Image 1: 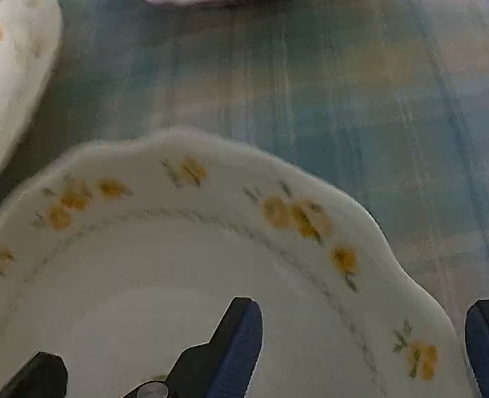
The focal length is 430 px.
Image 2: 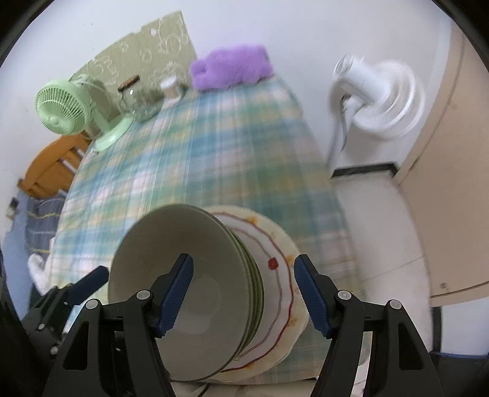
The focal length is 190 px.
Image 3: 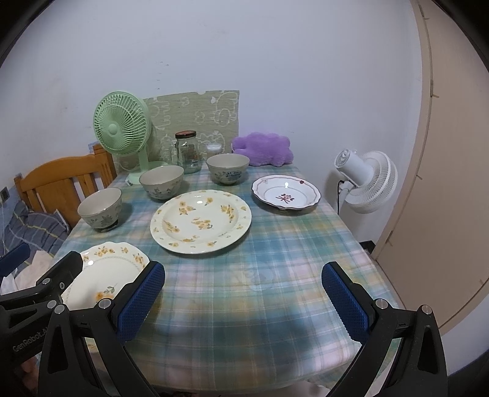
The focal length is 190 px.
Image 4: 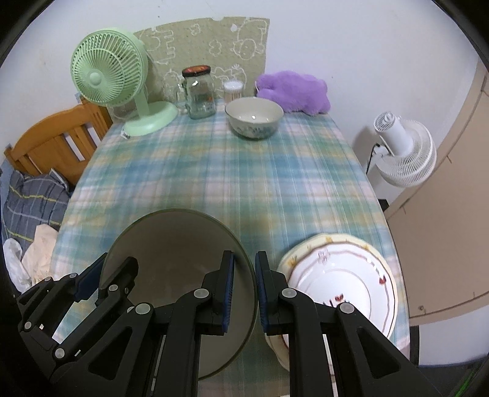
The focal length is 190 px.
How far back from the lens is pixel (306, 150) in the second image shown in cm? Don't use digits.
Twenty-nine centimetres
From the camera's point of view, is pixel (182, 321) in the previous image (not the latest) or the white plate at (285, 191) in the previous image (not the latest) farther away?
The white plate at (285, 191) in the previous image (not the latest)
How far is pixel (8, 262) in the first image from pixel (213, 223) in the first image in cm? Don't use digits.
Nine centimetres
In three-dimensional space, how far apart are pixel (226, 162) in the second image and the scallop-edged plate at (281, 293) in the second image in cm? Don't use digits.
Twenty-three centimetres
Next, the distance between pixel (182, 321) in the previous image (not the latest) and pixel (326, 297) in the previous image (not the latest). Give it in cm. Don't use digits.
Twenty-two centimetres
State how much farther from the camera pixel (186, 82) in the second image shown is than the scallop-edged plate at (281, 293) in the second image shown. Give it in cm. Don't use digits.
Thirty-two centimetres
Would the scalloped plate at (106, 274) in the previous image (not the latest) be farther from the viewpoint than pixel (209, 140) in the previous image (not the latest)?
No
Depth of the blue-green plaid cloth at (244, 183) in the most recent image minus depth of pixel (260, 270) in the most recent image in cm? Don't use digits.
Twenty-four centimetres
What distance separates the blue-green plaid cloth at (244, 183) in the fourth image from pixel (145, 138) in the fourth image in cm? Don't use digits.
Thirty centimetres
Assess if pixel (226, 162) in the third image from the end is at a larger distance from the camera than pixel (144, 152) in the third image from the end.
No
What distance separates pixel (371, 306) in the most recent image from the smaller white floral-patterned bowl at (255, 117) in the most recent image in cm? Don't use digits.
Forty-four centimetres
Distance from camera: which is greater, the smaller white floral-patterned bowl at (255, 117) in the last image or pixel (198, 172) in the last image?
The smaller white floral-patterned bowl at (255, 117) in the last image
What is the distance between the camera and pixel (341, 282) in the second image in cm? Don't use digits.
Nineteen centimetres
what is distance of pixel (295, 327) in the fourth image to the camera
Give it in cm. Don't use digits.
Six centimetres
